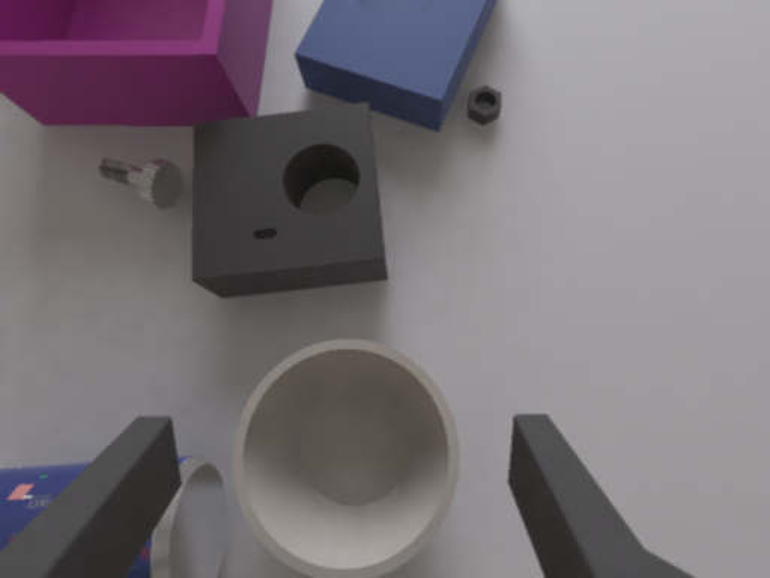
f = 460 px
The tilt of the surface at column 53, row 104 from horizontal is 90 deg.
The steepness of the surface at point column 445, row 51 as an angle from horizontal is 0 deg.
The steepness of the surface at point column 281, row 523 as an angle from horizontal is 68 deg.
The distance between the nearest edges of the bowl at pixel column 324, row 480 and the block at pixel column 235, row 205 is 4 centimetres.
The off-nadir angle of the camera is 15 deg.
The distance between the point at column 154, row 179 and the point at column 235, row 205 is 6 centimetres.
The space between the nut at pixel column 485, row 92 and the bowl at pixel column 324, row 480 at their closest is 16 centimetres.
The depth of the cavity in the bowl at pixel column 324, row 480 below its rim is 4 centimetres.
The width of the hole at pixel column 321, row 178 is 4 centimetres.
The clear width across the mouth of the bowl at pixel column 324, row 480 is 9 centimetres.
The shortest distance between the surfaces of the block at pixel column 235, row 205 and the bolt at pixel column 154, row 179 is 2 centimetres.
